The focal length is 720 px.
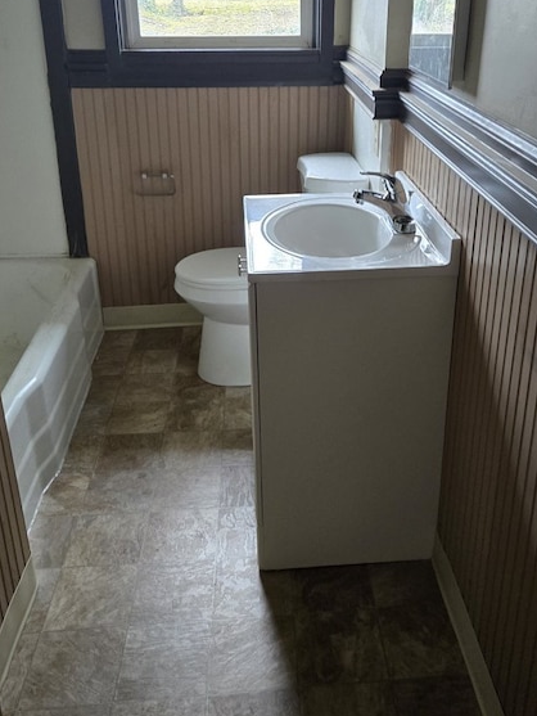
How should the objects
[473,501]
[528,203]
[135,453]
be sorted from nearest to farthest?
1. [528,203]
2. [473,501]
3. [135,453]

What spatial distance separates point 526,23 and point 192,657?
1534 millimetres

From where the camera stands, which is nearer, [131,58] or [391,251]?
[391,251]

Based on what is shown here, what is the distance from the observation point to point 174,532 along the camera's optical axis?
6.99ft

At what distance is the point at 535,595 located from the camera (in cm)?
131

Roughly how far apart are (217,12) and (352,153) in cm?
79

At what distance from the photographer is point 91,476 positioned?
2.38m

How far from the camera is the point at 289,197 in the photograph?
2216mm

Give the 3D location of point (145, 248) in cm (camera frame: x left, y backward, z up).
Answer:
(54, -320, 49)

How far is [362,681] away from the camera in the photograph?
169 centimetres

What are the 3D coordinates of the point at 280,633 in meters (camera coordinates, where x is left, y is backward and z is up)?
(-0.03, -1.81, -0.67)

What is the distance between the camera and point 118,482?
2.34 meters

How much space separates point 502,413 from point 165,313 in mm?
2139

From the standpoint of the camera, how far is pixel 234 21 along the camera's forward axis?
287 cm

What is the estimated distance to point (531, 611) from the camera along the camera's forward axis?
1.33m

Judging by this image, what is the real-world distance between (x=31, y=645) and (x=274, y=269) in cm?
107

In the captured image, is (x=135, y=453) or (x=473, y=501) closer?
(x=473, y=501)

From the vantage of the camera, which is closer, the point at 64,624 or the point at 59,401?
the point at 64,624

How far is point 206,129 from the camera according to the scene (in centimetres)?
300

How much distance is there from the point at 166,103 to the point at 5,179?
75 centimetres

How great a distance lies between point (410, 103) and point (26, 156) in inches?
68.8

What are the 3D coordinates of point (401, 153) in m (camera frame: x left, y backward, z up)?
(-0.41, -2.18, 0.63)

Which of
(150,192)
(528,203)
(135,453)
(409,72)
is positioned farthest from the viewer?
(150,192)
